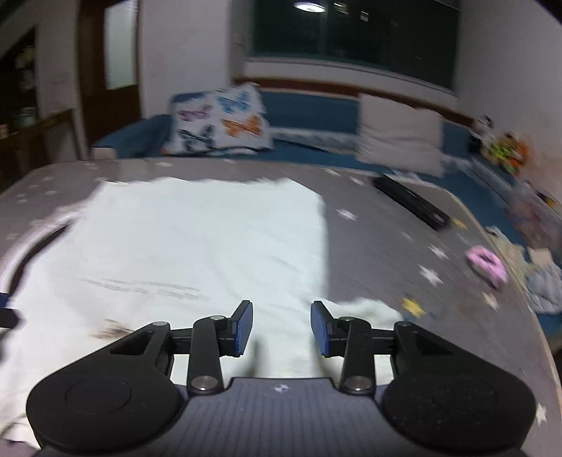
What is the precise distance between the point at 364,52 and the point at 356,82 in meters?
0.370

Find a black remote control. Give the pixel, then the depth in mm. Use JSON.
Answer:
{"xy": [411, 204], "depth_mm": 375}

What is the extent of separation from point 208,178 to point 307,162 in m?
1.094

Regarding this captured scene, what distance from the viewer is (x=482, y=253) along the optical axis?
280 mm

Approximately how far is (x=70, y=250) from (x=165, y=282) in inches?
6.85

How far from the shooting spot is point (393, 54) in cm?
184.2

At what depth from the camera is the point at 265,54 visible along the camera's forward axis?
2.050 m

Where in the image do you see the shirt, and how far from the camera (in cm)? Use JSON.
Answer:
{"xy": [193, 246], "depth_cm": 28.2}

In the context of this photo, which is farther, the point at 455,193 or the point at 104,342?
the point at 455,193

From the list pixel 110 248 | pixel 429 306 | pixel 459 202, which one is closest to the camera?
pixel 429 306

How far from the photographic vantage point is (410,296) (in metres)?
0.238

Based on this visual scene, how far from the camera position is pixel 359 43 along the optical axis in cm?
184.7

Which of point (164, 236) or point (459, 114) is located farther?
point (459, 114)

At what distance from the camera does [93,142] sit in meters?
2.129

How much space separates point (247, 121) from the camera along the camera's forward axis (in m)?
1.470

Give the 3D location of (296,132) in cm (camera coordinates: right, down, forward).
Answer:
(10.3, -76.4, 166.6)

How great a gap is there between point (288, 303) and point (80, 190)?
1.570ft

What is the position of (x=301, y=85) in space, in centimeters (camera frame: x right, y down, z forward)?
(16.0, -128.6, 184.1)

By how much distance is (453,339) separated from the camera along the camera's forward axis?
0.630 feet
